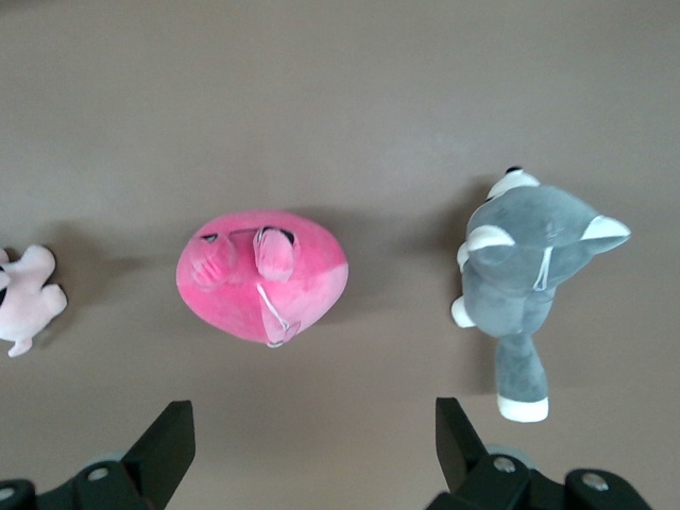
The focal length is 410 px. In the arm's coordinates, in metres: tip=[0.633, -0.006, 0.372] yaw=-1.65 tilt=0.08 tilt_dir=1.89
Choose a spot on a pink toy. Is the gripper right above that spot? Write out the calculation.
Pink toy: at (260, 273)
Going straight down, the gripper lands at: (352, 260)
Gap right in the image ≈ -0.074 m
Gap up in the image ≈ 0.015 m (measured parallel to the ground, though from here the point appears below the landing spot)
Image right, in the arm's axes = (cos(yaw), sin(yaw)) = (cos(-1.65), sin(-1.65)) = (-0.079, -0.997)
Image up, in the arm's axes = (-sin(yaw), cos(yaw)) = (0.997, -0.079)
Move = gap right × image right + gap up × image up = -0.074 × (-0.079, -0.997) + 0.015 × (0.997, -0.079) = (0.021, 0.073) m
New position = tip + move = (0.633, -0.006) + (0.021, 0.073) = (0.654, 0.067) m
Length of the move = √(0.021² + 0.073²) = 0.076 m
Lined up (within 0.02 m)? 0.076 ≥ 0.02, so no
